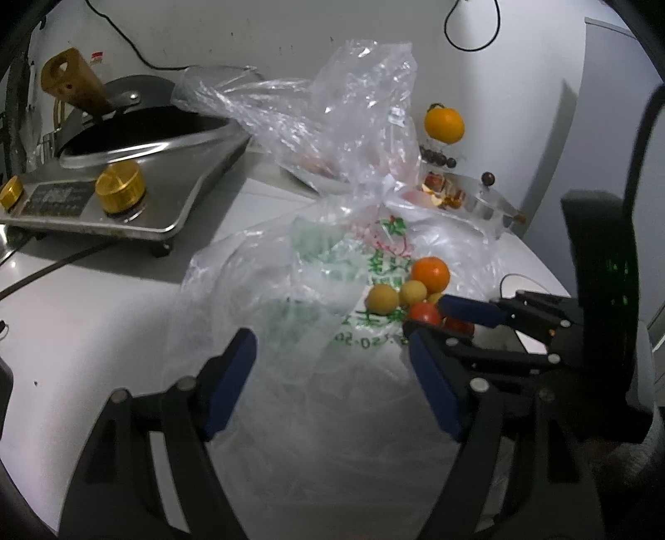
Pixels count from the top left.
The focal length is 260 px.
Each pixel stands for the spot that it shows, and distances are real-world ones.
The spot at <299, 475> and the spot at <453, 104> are 78.1 centimetres apart.
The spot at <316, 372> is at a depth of 15.3 centimetres.
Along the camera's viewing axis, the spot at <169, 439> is 4.6 centimetres out.
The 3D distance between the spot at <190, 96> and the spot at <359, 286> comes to 34.6 centimetres.
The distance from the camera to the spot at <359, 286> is 23.0 centimetres.
